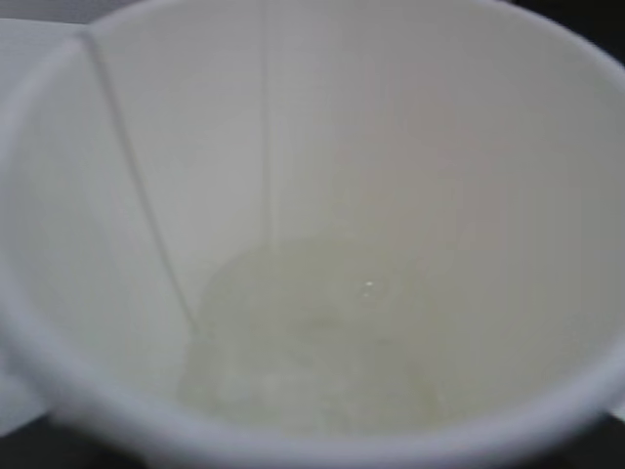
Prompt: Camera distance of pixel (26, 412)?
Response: 19.7 centimetres or so.

